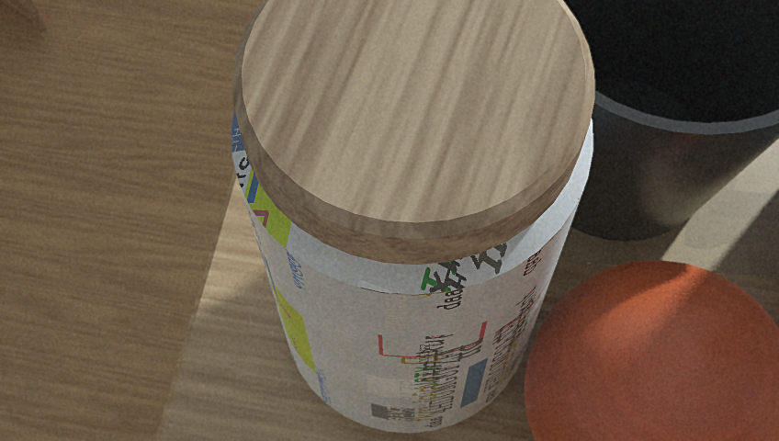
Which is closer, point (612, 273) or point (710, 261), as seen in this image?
point (612, 273)

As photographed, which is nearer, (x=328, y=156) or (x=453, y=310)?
(x=328, y=156)

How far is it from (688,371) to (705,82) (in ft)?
0.397

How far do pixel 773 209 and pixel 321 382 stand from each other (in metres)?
0.153

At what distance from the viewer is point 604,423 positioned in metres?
0.223

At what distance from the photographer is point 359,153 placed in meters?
0.170

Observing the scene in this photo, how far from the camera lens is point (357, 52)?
0.588 feet

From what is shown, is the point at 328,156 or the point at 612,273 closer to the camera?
the point at 328,156

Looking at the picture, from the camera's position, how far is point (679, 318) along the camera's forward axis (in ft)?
0.737

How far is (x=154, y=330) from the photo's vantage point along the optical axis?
3.840 feet

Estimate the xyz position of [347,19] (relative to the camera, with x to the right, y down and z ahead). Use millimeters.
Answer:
(-8, -37, 182)

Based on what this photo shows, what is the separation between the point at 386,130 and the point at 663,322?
0.090 m

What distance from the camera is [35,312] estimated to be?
3.875 ft

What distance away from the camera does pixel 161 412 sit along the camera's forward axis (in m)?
1.127

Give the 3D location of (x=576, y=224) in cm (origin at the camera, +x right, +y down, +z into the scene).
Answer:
(5.7, 0.1, 30.3)

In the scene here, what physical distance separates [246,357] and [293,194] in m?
0.132

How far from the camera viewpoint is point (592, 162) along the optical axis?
25.5cm
